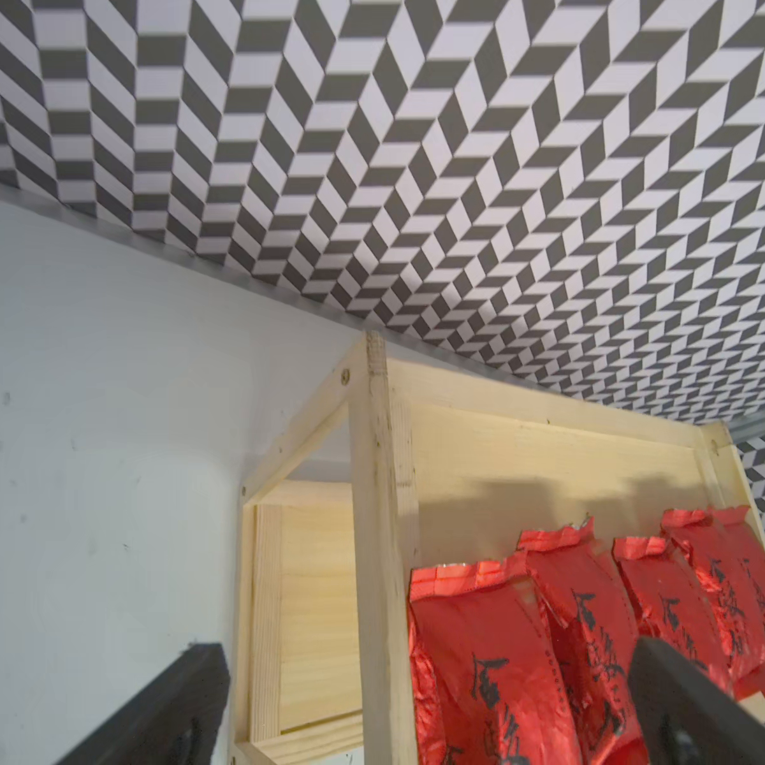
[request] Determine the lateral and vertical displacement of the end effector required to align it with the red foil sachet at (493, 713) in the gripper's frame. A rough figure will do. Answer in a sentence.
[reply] To face the red foil sachet at (493, 713) head-on, the hand should translate 0.03 m right and 0.05 m down.
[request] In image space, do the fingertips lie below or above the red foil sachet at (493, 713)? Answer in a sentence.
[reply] In the photo, the fingertips are above the red foil sachet at (493, 713).
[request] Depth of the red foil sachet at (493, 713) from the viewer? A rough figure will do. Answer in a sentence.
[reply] The red foil sachet at (493, 713) lies at roughly 0.14 m from the camera.
